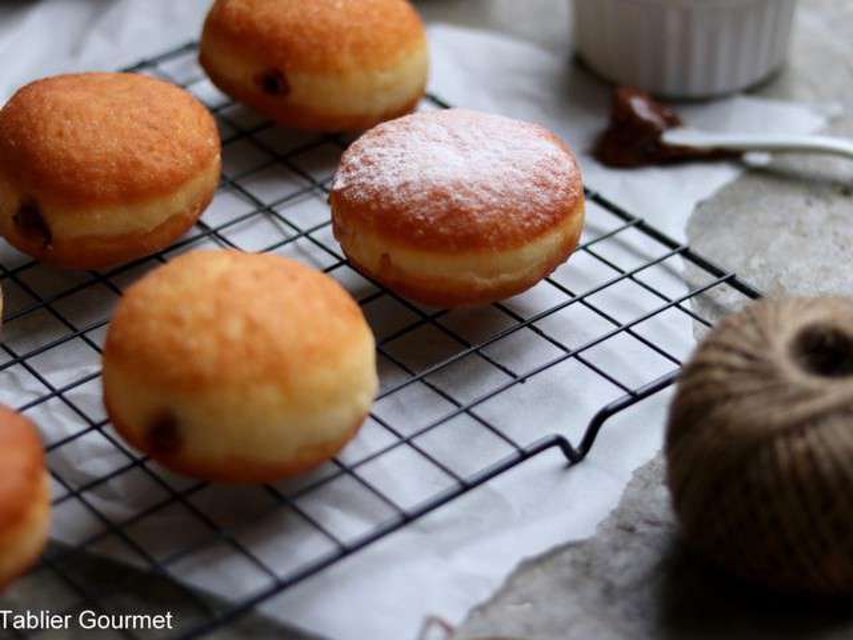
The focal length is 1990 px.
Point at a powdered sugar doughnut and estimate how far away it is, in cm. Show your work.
Location: (459, 206)
Edges: (333, 206), (581, 206)
Span in pixels = 581 − 333 = 248 px
Physical span ≈ 8.1 cm
Distance from the camera = focal length × physical span ÷ span in pixels = 1990 × 8.1 ÷ 248 = 65.0 cm
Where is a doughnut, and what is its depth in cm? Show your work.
Location: (239, 366)
Edges: (105, 360), (375, 374)
Span in pixels = √((375 − 105)² + (374 − 360)²) = 270 px
Physical span ≈ 7.8 cm
Distance from the camera = focal length × physical span ÷ span in pixels = 1990 × 7.8 ÷ 270 = 57.5 cm
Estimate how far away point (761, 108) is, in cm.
80.2
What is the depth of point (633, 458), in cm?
62.4
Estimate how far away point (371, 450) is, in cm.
62.0
